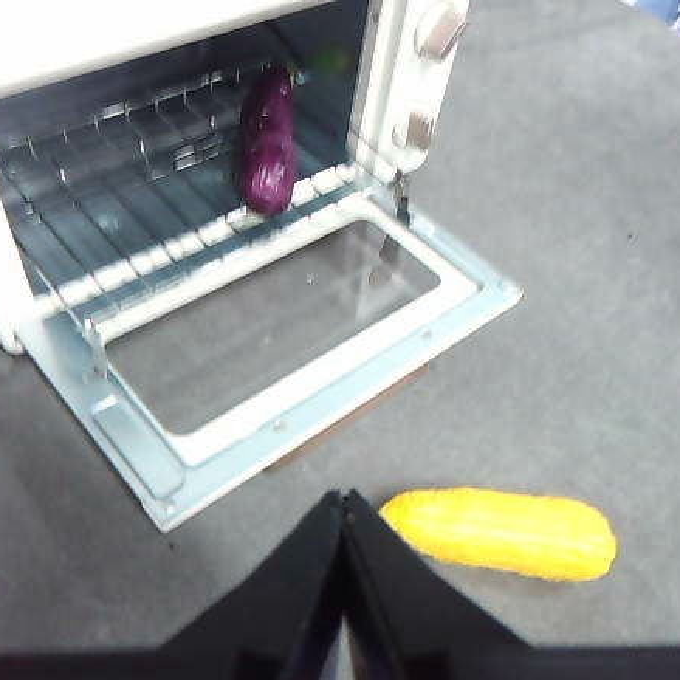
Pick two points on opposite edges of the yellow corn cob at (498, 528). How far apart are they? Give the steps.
Real span ~ 4.2 cm
Endpoints: (494, 568), (502, 492)
Span in pixels = sqrt((502 - 494)**2 + (568 - 492)**2) = 76 px
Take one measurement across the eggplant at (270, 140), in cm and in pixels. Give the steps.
Real span ~ 3.5 cm
Endpoints: (242, 140), (291, 140)
Span in pixels = 291 - 242 = 49 px
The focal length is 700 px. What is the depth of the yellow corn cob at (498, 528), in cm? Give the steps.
Depth = focal length * real span / span in pixels = 700 * 4.2 / 76 = 38.7 cm
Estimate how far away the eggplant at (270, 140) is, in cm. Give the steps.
Depth = focal length * real span / span in pixels = 700 * 3.5 / 49 = 50.0 cm
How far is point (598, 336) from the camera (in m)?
0.538
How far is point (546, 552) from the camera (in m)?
0.389
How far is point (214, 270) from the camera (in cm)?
47.3
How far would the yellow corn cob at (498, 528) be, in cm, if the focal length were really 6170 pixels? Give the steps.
Depth = focal length * real span / span in pixels = 6170 * 4.2 / 76 = 341.0 cm
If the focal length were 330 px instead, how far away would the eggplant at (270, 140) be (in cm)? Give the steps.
Depth = focal length * real span / span in pixels = 330 * 3.5 / 49 = 23.6 cm
